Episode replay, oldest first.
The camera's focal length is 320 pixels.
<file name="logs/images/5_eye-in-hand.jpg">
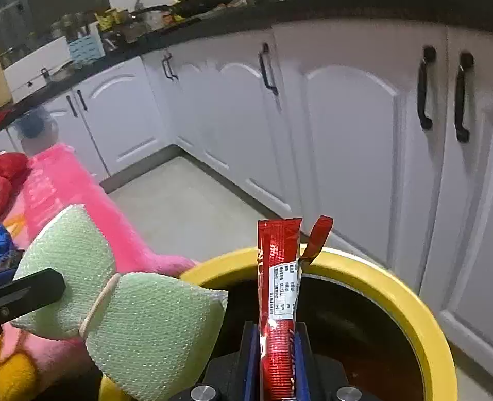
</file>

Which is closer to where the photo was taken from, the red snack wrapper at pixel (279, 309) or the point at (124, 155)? The red snack wrapper at pixel (279, 309).
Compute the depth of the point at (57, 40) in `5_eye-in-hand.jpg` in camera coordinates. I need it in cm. 169.8cm.
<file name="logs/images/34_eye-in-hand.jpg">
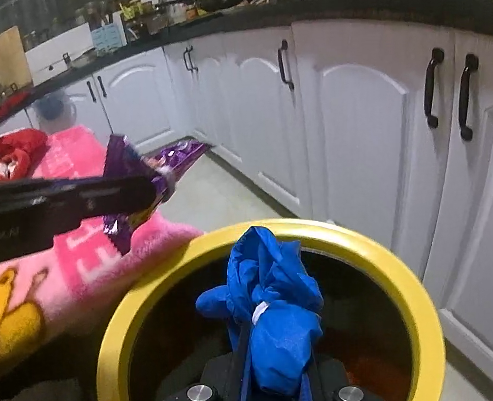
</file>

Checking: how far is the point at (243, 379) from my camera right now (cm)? 7.9cm.
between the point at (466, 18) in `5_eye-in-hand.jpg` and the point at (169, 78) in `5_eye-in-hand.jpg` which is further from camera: The point at (169, 78) in `5_eye-in-hand.jpg`.
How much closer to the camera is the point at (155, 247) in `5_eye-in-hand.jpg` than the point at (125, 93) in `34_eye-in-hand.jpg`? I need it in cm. 37.4cm.
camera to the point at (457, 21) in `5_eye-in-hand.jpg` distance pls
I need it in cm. 27.7cm.
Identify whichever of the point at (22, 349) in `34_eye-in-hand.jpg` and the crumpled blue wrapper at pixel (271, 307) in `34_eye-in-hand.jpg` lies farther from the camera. The point at (22, 349) in `34_eye-in-hand.jpg`.
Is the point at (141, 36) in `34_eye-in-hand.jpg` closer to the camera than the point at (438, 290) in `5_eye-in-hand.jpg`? No.
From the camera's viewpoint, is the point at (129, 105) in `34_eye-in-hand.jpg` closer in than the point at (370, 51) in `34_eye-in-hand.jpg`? No.
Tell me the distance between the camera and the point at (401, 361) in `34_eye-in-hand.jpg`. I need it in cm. 20.8cm.
